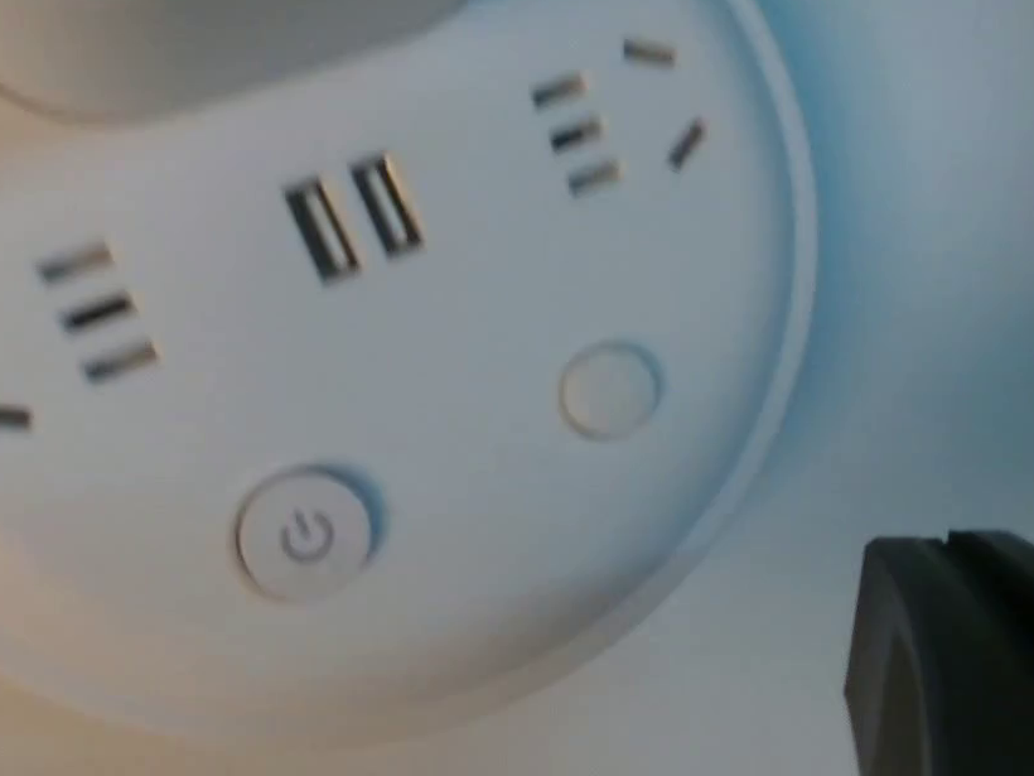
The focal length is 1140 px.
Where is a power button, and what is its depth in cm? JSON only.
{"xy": [303, 534], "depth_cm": 13.4}
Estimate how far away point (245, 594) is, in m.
0.13
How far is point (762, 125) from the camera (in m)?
0.17
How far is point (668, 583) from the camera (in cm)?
15.5
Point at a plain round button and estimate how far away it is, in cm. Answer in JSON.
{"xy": [612, 389], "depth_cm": 14.7}
